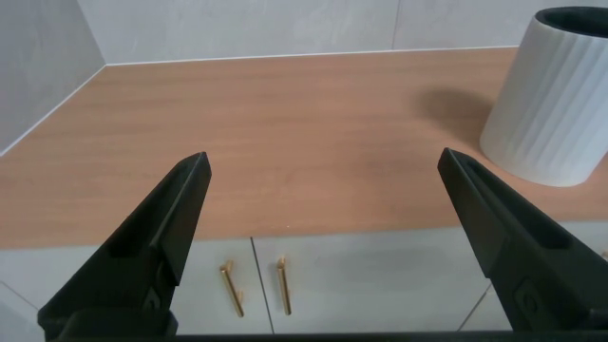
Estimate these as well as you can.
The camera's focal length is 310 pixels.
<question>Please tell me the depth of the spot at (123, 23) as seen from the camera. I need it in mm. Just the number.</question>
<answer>761</answer>
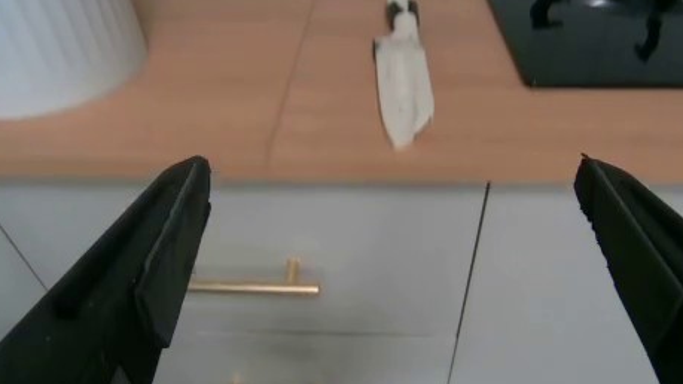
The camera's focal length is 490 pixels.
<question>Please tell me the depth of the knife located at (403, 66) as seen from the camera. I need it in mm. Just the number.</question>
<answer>387</answer>
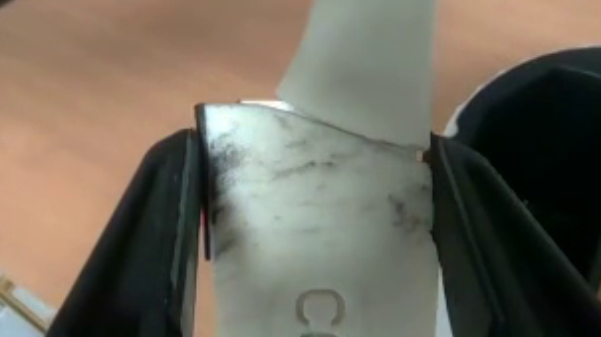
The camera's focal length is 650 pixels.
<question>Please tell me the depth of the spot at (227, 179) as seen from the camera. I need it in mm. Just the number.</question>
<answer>133</answer>
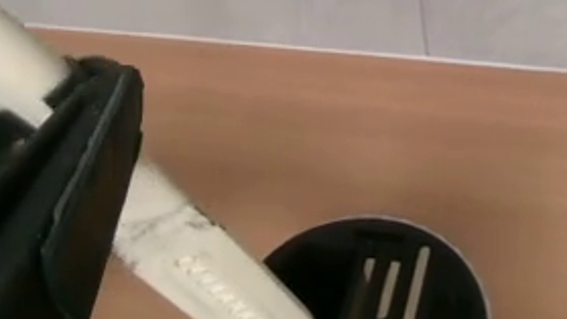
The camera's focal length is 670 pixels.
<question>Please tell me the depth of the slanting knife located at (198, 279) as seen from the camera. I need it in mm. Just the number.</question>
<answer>304</answer>
